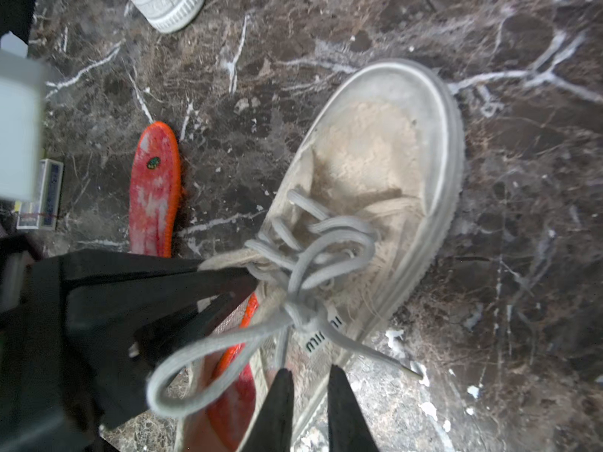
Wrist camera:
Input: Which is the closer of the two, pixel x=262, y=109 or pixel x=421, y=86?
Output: pixel x=421, y=86
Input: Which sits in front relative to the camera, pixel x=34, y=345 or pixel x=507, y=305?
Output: pixel x=34, y=345
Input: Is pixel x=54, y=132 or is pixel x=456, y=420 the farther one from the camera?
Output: pixel x=54, y=132
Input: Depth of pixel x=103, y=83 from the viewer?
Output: 34.3 cm
